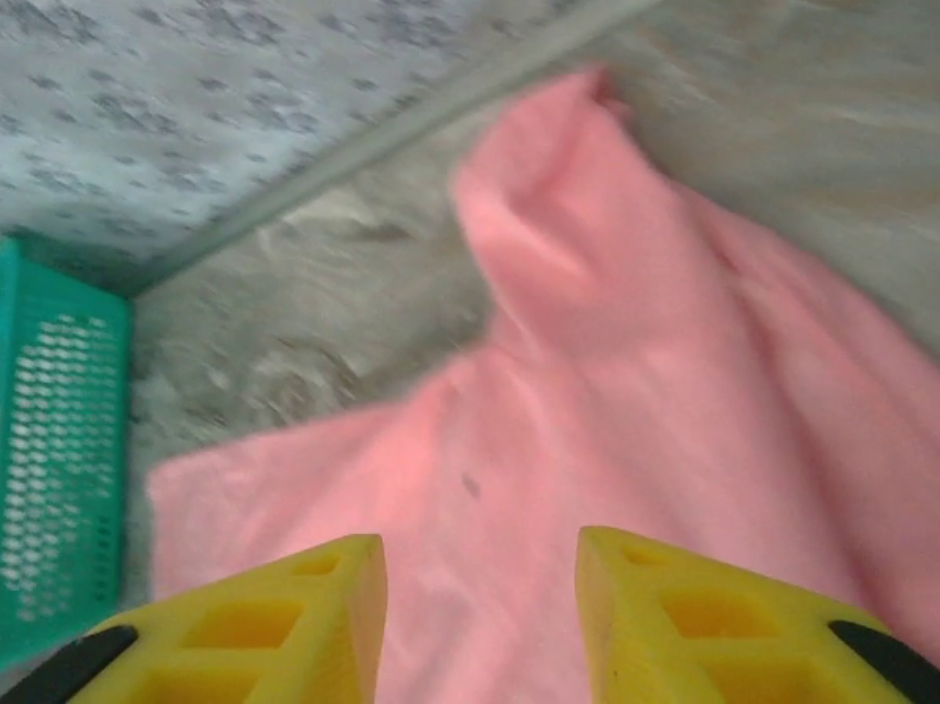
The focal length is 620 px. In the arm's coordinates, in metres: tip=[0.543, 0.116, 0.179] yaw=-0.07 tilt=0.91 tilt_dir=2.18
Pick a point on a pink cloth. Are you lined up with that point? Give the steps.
Pink cloth: pixel (677, 381)
Spot straight below the gripper: (762, 500)
Offset right in the image: about -0.024 m
Offset up in the image: about 0.042 m
Image right, in the arm's axes = (cos(yaw), sin(yaw)) = (cos(-0.07), sin(-0.07)) = (0.998, -0.070)
Image up, in the arm's axes = (-sin(yaw), cos(yaw)) = (0.070, 0.998)
Move = offset right * image right + offset up * image up = -0.024 * (0.998, -0.070) + 0.042 * (0.070, 0.998) = (-0.021, 0.044) m
Goal = tip + move = (0.543, 0.116) + (-0.021, 0.044) = (0.522, 0.160) m
Length of the move = sqrt((-0.021)^2 + 0.044^2) = 0.049 m
Lined up (within 0.02 m)? 0.049 >= 0.02, so no
